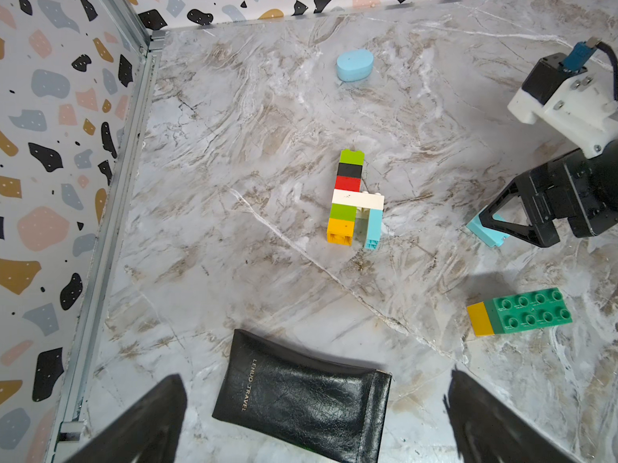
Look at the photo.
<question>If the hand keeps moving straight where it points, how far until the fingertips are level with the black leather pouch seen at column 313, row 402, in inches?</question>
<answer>4.4</answer>
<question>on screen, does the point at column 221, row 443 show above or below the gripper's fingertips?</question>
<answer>below</answer>
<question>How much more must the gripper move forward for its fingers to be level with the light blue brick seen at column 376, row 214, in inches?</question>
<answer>9.5</answer>
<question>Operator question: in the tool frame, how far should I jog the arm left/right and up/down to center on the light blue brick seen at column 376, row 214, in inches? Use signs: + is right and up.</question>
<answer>3.0, -1.5</answer>
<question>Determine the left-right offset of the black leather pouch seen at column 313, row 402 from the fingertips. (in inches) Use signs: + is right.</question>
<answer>-0.1</answer>
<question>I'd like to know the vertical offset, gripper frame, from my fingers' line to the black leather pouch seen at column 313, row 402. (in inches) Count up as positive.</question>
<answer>-7.1</answer>
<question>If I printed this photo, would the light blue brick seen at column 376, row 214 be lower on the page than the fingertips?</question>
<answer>no</answer>
